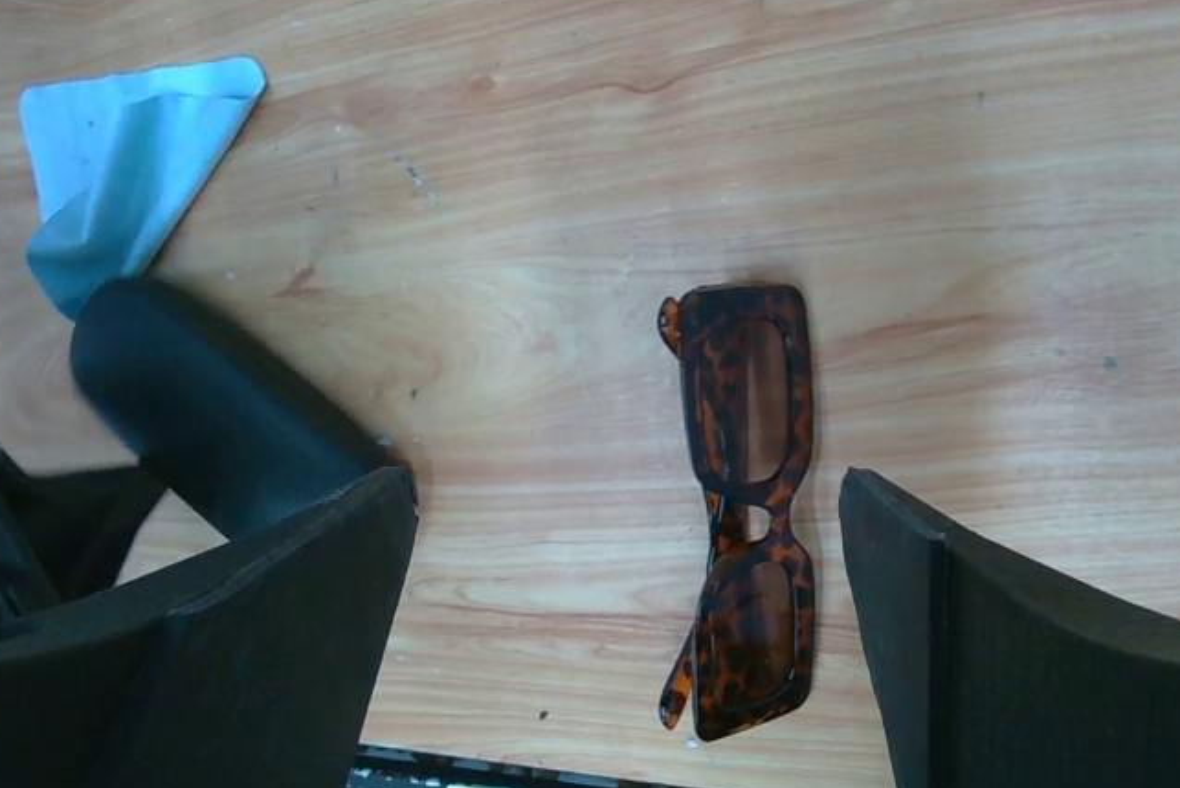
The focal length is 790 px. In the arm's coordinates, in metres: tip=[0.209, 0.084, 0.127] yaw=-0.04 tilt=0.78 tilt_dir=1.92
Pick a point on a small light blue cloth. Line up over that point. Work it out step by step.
Small light blue cloth: pixel (129, 133)
Where the gripper would land: (746, 399)
Offset right in the image ≈ -0.255 m
Offset up in the image ≈ 0.091 m
Image right, in the arm's axes = (cos(yaw), sin(yaw)) = (cos(-0.04), sin(-0.04)) = (0.999, -0.040)
Image up, in the arm's axes = (-sin(yaw), cos(yaw)) = (0.040, 0.999)
Move = offset right × image right + offset up × image up = -0.255 × (0.999, -0.040) + 0.091 × (0.040, 0.999) = (-0.251, 0.101) m
Target = tip + move = (0.209, 0.084) + (-0.251, 0.101) = (-0.042, 0.185) m
Distance to move = √((-0.251)² + 0.101²) = 0.271 m
Lined up to begin with (within 0.02 m)? 0.271 ≥ 0.02, so no
